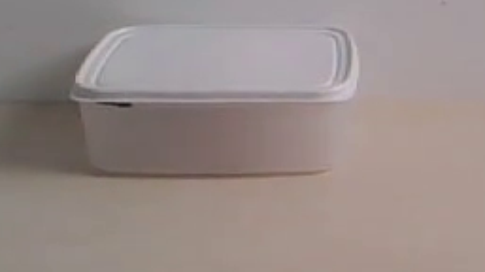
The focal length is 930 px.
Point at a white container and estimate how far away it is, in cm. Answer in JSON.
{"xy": [180, 99], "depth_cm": 59.1}
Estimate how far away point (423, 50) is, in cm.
72.5
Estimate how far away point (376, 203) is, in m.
0.590
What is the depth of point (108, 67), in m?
0.634
